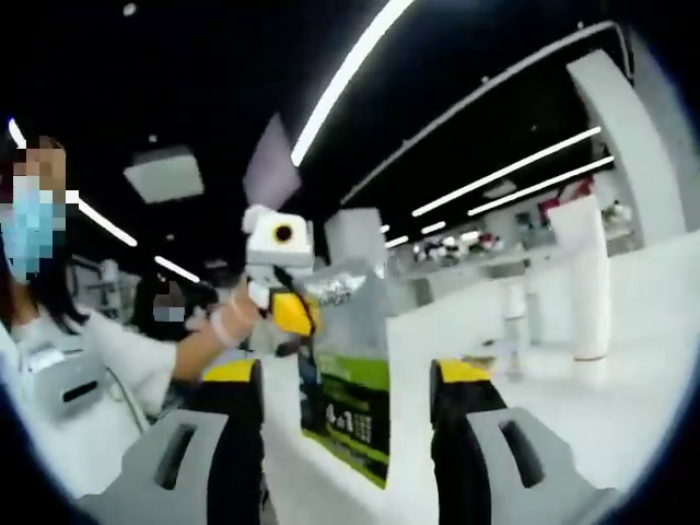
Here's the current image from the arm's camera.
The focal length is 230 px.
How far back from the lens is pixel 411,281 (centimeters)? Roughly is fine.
383 cm.
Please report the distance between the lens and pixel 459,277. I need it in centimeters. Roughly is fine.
273 cm.
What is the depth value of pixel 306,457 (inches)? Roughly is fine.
6 in.
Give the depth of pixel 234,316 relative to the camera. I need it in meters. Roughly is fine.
0.32 m.
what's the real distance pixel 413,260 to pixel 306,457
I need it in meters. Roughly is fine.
5.42 m.
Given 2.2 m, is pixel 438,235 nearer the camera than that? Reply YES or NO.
NO.
